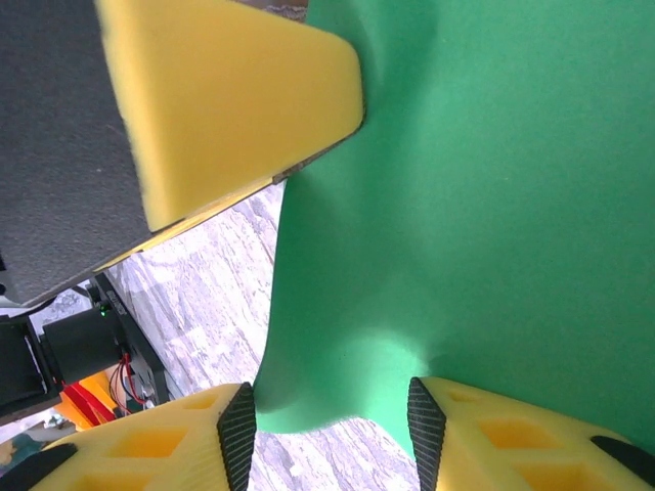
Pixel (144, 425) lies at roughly three inches from the camera.
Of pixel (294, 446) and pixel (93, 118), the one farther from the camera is pixel (294, 446).
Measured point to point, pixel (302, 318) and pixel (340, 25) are three inches apart.
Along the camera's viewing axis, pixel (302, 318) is five inches out.
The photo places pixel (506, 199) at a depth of three inches.
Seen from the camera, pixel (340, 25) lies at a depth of three inches.
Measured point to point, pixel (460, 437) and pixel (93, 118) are three inches apart.
